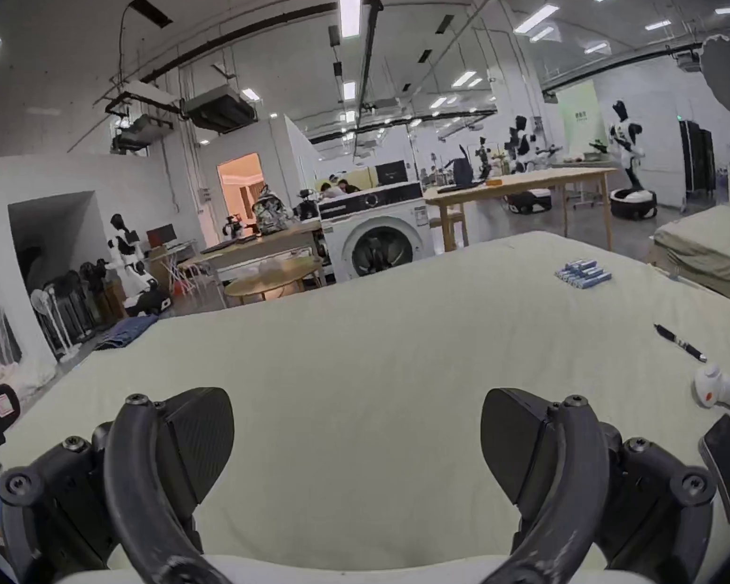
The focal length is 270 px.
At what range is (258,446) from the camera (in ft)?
1.17

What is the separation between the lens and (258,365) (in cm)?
57.7

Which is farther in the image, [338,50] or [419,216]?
[338,50]

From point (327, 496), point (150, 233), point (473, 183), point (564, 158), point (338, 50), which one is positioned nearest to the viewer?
point (327, 496)

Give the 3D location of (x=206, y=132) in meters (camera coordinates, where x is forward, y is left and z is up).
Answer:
(5.225, 4.091, 4.021)

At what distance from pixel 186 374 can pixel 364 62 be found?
6572 millimetres

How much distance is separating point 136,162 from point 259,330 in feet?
20.66

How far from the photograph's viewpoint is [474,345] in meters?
0.48

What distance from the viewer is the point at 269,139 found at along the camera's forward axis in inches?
212.65

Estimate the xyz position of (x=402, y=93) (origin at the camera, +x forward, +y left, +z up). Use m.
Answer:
(6.910, -1.259, 6.250)

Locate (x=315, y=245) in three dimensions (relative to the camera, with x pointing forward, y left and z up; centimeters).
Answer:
(174.5, 33.1, 30.7)

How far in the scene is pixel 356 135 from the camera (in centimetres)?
729.4

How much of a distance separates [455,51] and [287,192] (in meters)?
6.48

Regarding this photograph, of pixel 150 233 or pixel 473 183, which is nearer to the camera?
pixel 473 183

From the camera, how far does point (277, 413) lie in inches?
16.71

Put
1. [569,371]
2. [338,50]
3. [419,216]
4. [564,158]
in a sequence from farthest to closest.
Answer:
[338,50] → [564,158] → [419,216] → [569,371]

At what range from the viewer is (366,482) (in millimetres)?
285

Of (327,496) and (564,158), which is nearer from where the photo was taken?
(327,496)

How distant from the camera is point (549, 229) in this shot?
2895mm

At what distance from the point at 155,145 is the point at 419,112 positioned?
7682 mm

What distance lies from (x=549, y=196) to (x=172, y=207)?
7664mm

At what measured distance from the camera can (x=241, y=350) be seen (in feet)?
2.15

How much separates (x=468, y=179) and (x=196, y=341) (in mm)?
2027
